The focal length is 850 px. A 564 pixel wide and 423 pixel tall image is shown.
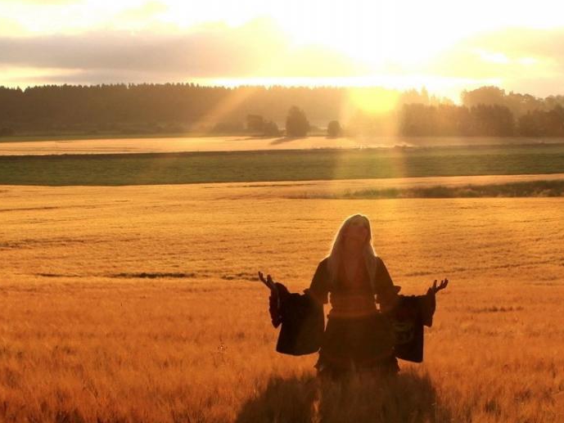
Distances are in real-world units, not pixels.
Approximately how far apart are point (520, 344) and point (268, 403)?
16.5 feet

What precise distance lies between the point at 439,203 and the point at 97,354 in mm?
43138

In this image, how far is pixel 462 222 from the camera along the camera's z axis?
1553 inches

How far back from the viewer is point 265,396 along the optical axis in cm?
453

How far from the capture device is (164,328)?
33.0ft

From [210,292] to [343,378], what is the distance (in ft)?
51.9

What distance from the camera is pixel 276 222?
135ft

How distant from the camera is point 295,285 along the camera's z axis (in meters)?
22.3

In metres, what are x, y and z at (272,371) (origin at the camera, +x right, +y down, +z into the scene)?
(-0.06, 1.08, 5.69)

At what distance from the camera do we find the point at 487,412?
13.9ft

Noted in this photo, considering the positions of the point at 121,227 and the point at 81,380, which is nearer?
the point at 81,380

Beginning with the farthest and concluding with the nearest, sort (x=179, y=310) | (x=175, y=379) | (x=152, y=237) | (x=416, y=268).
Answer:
1. (x=152, y=237)
2. (x=416, y=268)
3. (x=179, y=310)
4. (x=175, y=379)

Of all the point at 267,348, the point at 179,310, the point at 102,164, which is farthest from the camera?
the point at 102,164

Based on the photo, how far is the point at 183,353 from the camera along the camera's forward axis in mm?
6629

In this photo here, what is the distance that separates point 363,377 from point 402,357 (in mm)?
715

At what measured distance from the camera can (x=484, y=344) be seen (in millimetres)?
8925

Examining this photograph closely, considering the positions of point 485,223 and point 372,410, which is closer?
point 372,410

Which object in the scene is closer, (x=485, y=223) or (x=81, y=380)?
(x=81, y=380)

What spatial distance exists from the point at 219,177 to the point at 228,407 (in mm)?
67691

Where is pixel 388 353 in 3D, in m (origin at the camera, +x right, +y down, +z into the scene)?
(0.77, 1.03, 6.13)

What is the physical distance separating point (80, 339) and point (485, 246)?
86.1ft

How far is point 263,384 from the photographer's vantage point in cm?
506

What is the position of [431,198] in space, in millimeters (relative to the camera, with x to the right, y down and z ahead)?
(9217, -806, 52190)
